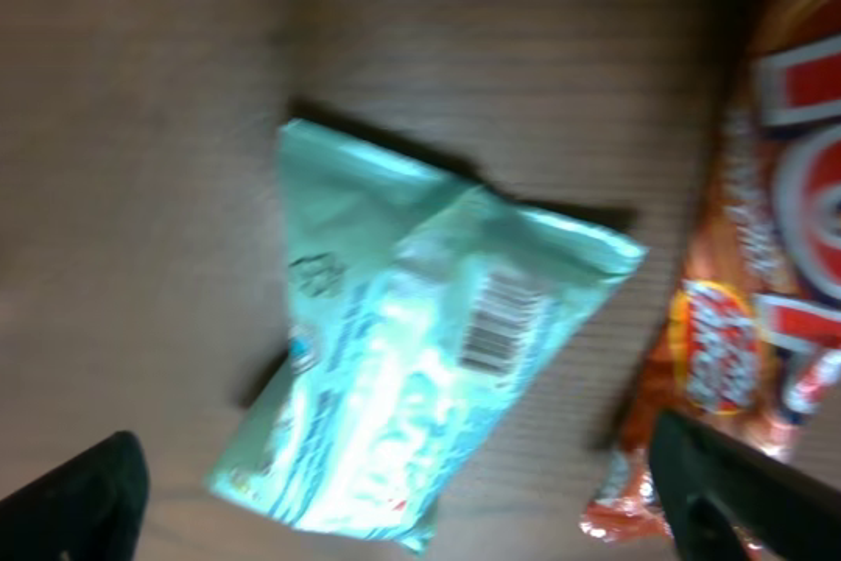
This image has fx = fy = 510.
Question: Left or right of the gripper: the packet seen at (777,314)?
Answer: right

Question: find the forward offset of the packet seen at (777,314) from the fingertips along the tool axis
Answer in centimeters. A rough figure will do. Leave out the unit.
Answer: 2

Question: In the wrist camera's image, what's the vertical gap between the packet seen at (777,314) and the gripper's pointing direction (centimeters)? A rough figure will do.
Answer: 2 up

